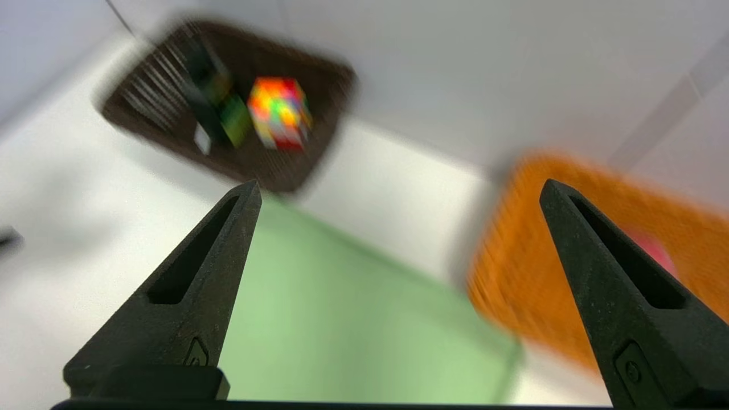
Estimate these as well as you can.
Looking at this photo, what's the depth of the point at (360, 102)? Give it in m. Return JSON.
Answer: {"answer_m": 0.507}
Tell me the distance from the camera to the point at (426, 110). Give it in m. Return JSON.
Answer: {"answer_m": 0.456}
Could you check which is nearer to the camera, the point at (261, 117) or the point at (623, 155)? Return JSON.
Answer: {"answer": "point at (623, 155)"}
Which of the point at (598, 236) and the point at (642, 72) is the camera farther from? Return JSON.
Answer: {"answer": "point at (642, 72)"}
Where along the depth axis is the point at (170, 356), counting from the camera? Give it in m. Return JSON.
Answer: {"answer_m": 0.064}
